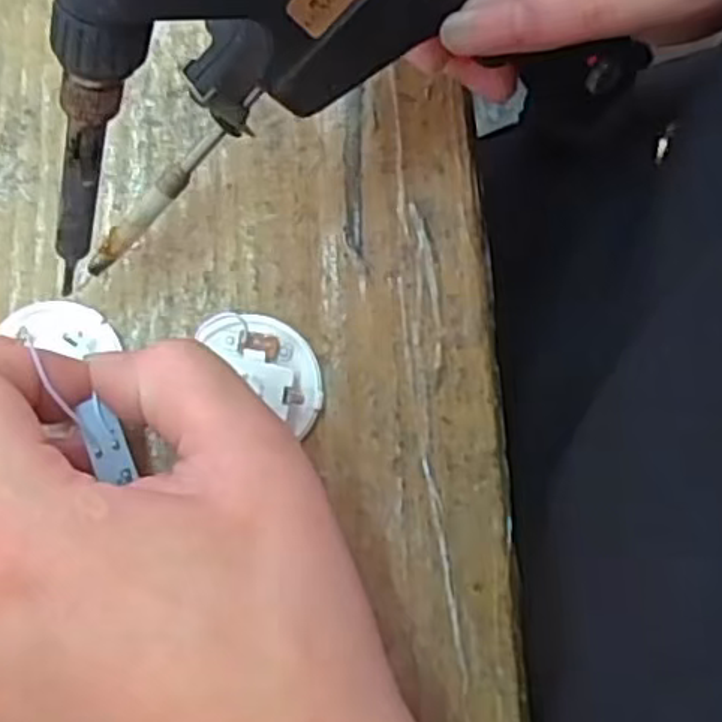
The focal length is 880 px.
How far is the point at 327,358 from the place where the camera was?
24.7 centimetres

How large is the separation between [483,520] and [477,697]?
43 mm

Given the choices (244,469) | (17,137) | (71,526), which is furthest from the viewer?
(17,137)

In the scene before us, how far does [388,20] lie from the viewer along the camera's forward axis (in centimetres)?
19.1

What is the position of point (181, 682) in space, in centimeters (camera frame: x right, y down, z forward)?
(-3.2, 5.5, 16.1)

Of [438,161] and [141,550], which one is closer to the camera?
[141,550]

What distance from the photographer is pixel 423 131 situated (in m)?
0.26

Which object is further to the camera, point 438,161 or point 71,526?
point 438,161

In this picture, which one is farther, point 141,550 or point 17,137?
point 17,137

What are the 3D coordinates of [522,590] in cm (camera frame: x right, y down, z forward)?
(4.1, 5.9, 24.9)

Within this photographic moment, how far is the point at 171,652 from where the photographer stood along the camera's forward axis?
161 mm

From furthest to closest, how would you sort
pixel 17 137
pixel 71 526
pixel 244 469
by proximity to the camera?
pixel 17 137, pixel 244 469, pixel 71 526

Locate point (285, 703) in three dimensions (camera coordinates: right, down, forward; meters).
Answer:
(-0.014, 0.059, 0.166)

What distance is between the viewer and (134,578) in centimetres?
16.0

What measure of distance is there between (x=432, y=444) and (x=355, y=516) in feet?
0.09

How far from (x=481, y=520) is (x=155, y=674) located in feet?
0.37

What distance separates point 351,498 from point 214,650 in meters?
0.09

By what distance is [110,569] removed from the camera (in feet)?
0.52

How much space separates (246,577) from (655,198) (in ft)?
0.39

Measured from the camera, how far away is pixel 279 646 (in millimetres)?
166

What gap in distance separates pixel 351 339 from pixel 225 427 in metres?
0.07

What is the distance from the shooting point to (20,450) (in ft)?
0.55

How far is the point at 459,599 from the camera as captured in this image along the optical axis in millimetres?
246
